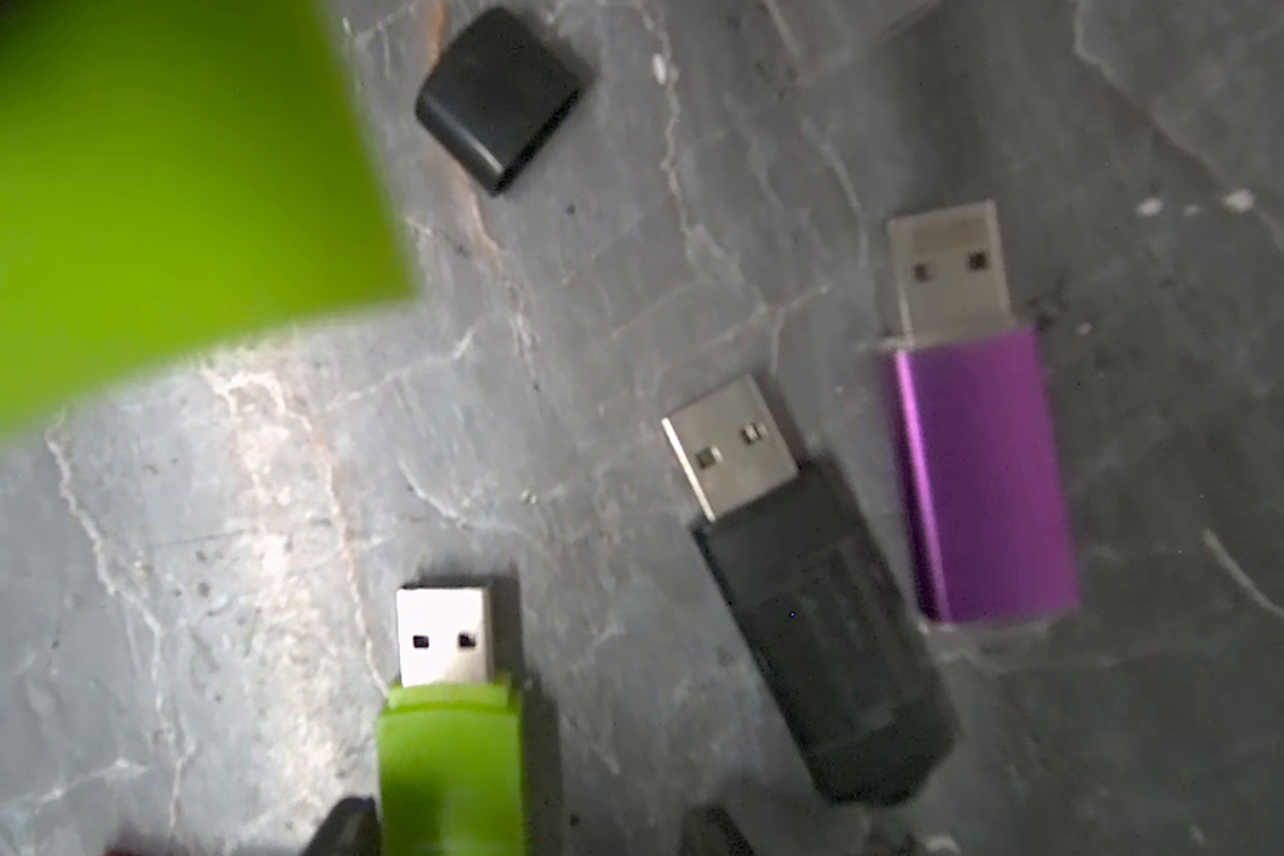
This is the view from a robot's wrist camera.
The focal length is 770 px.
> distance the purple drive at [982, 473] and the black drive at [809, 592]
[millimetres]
24 millimetres.
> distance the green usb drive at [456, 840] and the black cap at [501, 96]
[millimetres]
85 millimetres.
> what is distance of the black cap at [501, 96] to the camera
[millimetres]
93 millimetres.
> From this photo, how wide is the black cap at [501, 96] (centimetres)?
1.6 centimetres.
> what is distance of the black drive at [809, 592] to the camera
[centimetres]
9.1 centimetres.
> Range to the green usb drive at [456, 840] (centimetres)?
9.3 centimetres.
